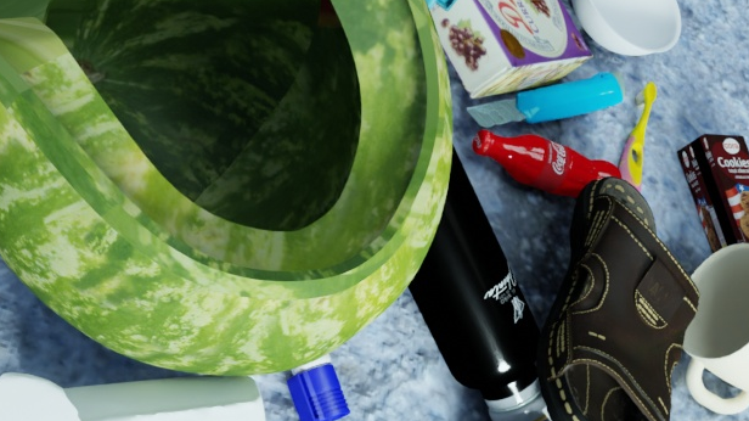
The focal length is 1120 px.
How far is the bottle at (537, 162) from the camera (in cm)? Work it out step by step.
Endpoints: (480, 130), (620, 178)
Actual size: about 10.6 cm
Size in pixels = sqrt((620 - 480)^2 + (178 - 130)^2) = 148 px
Distance = focal length * actual size / size in pixels = 1120 * 10.6 / 148 = 80.2 cm
